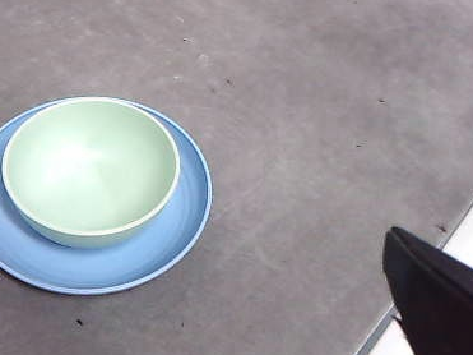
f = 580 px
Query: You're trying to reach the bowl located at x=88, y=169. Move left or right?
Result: left
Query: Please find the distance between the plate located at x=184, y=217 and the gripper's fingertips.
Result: about 0.365 m
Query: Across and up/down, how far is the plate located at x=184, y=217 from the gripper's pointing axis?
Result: right 0.008 m and down 0.184 m
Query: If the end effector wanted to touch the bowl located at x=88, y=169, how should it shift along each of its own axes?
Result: left 0.076 m, down 0.161 m and forward 0.359 m
